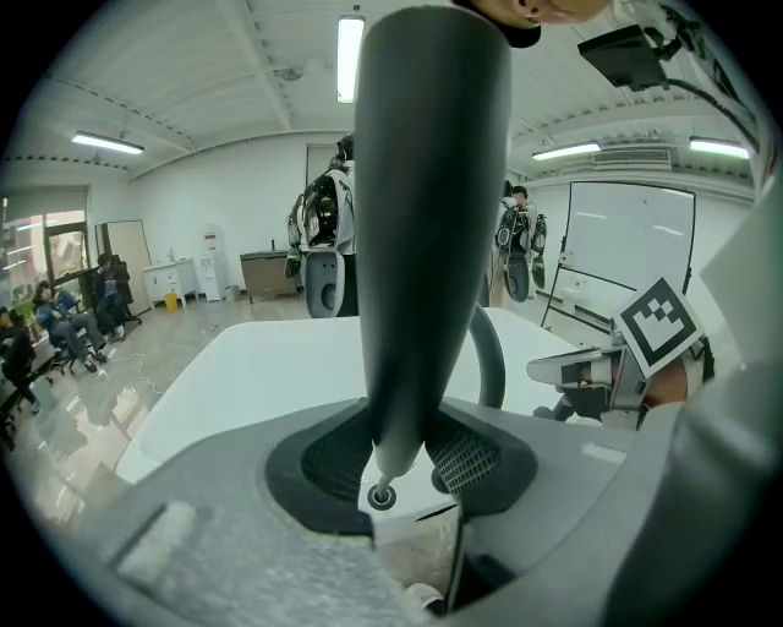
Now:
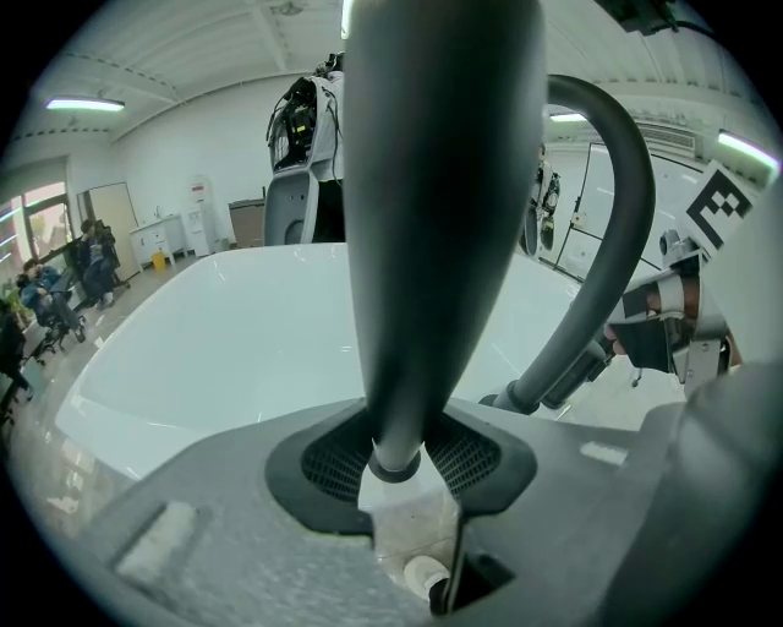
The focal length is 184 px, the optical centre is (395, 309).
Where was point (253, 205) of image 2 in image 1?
[264, 257]
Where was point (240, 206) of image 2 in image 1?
[251, 258]
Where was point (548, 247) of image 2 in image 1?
[541, 286]
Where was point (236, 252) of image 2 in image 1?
[256, 325]
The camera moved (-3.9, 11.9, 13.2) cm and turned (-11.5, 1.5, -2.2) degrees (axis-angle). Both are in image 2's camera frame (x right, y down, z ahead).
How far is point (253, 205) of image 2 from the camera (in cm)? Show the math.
Match in image 1: (264, 257)
Lens distortion: too large to triangulate
Depth by eye ≈ 182.2 cm
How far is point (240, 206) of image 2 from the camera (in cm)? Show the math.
Match in image 1: (251, 258)
Lens distortion: too large to triangulate
Depth by eye ≈ 176.3 cm
